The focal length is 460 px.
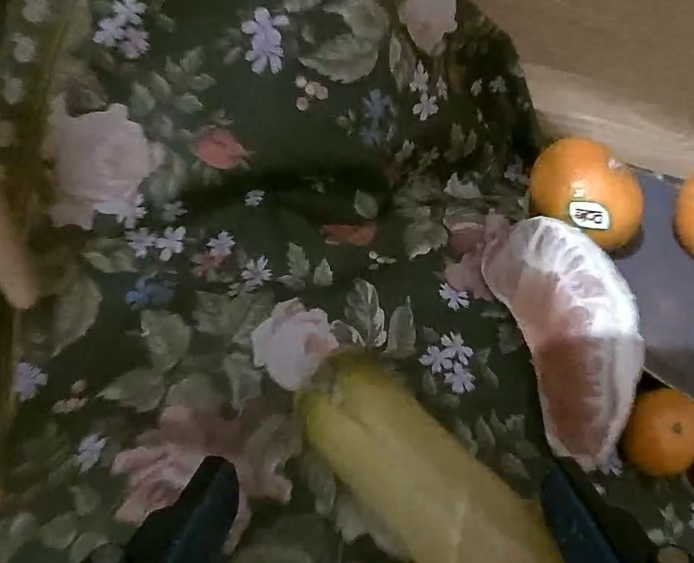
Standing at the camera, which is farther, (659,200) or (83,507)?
(659,200)

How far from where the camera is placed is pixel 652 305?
192 mm

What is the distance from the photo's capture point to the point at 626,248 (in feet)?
0.730

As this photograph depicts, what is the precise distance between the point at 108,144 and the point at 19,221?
5.1 centimetres

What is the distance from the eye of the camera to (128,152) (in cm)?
17.3

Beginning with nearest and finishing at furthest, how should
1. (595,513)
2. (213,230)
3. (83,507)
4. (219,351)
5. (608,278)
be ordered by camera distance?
(595,513), (83,507), (608,278), (219,351), (213,230)

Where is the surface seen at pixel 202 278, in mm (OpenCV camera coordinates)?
(-61, -2, 191)

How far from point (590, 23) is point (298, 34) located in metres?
0.216

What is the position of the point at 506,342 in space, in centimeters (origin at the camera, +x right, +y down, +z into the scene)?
(6.5, 2.4, 18.0)

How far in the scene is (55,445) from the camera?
13.3cm

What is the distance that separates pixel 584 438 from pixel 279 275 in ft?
0.440

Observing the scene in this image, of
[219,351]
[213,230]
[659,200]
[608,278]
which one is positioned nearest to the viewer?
[608,278]

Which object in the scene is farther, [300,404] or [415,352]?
[415,352]

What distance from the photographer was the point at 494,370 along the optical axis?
0.557 feet

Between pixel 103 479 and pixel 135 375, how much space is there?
46 millimetres

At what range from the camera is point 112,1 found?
0.463 ft

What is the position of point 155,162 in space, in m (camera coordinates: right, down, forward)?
(-0.080, -0.051, 0.177)

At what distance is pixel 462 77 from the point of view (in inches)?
9.76

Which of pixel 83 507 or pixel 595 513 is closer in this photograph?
pixel 595 513

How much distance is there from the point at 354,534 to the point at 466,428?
55 mm

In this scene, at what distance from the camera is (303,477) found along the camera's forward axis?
129 mm

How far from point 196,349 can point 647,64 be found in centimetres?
34.8

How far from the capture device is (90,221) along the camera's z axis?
179 millimetres
